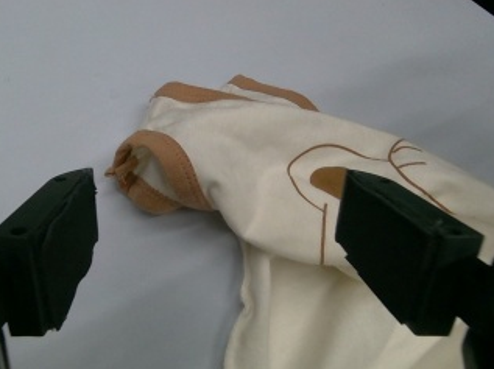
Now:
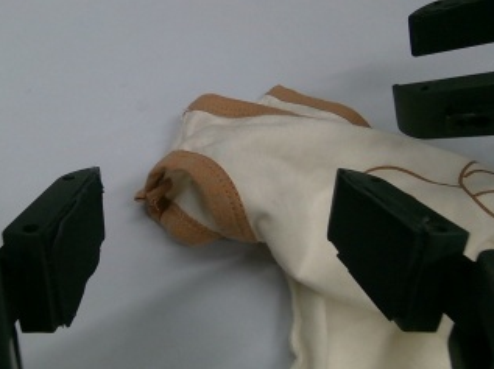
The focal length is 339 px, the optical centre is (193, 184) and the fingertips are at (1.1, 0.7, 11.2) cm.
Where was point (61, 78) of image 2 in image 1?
[38, 69]
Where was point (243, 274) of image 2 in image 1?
[200, 237]
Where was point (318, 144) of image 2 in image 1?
[267, 124]
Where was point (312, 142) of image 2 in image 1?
[261, 122]
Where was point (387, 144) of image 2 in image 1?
[329, 125]
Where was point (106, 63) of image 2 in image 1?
[81, 54]
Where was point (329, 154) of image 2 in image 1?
[277, 134]
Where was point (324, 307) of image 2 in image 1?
[269, 263]
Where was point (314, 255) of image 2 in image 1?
[261, 219]
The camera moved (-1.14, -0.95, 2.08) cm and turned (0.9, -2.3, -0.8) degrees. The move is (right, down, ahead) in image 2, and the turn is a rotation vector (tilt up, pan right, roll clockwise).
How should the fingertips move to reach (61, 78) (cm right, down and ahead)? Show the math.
In image 1: (38, 69)
Lens distortion: small
Corrected for the turn = (38, 69) rotated by (-0.9, 2.3, 0.8) degrees = (56, 75)
Shift in x = 56 − 61 = -5 px, too small to triangulate
Depth by eye ≈ 19.5 cm
Right of the camera = (x − centre x) × depth / focal length = (61 − 193) × 19.5 / 339 = -7.6 cm
Down from the camera = (y − centre y) × depth / focal length = (78 − 184) × 19.5 / 339 = -6.1 cm
Offset = (right, down, depth) − fingertips = (-7.6, -6.1, 19.5) − (1.1, 0.7, 11.2) = (-8.7, -6.8, 8.3) cm
Between the fingers? no
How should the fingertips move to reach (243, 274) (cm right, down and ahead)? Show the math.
In image 1: (200, 237)
Lens distortion: small
Corrected for the turn = (200, 237) rotated by (-0.9, 2.3, 0.8) degrees = (213, 243)
Shift in y = 243 − 274 = -31 px
Pixels from centre = 243 − 184 = 59 px
Depth = (focal length × move down − pixels from centre × move ahead) / shift = (339 × (-0.95) − 59 × 2.08) / (-31) = (-322.05 − 122.72) / (-31) = -444.77 / (-31) = 14.3 cm
Right of the camera = (x − centre x) × depth / focal length = (243 − 193) × 14.3 / 339 = 2.1 cm
Down from the camera = (y − centre y) × depth / focal length = (274 − 184) × 14.3 / 339 = 3.8 cm
Offset = (right, down, depth) − fingertips = (2.1, 3.8, 14.3) − (1.1, 0.7, 11.2) = (1.0, 3.1, 3.1) cm
Between the fingers? no
